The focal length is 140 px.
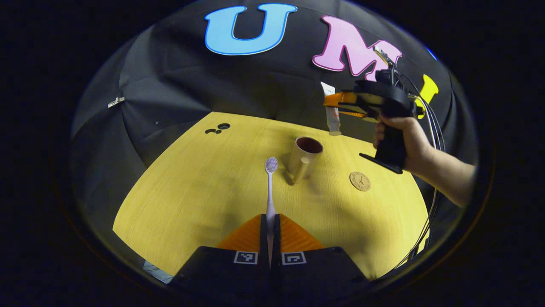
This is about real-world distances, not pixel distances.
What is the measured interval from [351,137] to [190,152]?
0.727 m

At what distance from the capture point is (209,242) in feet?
0.654

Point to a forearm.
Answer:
(447,175)

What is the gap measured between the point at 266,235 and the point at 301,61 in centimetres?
52.4

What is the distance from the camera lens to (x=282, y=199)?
12.38 inches

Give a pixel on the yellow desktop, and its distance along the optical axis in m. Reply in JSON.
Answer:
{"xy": [204, 192], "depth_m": 0.293}

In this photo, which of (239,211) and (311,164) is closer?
(239,211)

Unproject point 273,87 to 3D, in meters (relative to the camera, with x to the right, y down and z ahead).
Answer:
(0.005, -0.302, 0.462)

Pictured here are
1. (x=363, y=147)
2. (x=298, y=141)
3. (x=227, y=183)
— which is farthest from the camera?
(x=363, y=147)

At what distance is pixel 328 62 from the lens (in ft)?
1.091

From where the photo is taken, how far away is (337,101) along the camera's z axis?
0.252 m

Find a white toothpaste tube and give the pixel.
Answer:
[332,115]

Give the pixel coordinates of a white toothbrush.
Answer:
(270, 187)

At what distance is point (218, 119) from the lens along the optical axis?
1.915ft

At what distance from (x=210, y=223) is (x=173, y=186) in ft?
0.506

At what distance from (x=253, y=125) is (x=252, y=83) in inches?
8.10

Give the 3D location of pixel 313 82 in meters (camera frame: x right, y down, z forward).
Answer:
(0.153, -0.309, 0.420)

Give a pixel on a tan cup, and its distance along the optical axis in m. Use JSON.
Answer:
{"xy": [304, 157], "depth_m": 0.303}

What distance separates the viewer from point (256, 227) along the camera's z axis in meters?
0.103

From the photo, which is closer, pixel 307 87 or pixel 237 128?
pixel 307 87

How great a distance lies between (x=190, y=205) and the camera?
25.6cm

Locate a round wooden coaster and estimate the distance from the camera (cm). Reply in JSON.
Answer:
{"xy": [360, 181], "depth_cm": 38.9}

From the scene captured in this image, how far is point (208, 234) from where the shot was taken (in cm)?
21.5
